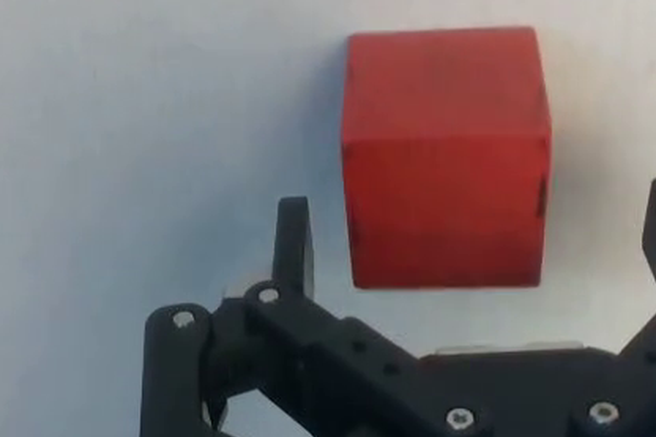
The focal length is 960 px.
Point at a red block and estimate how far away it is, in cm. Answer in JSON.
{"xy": [445, 155], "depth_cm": 22.8}
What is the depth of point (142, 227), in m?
0.313
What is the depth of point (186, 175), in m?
0.297
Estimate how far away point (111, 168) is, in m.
0.296
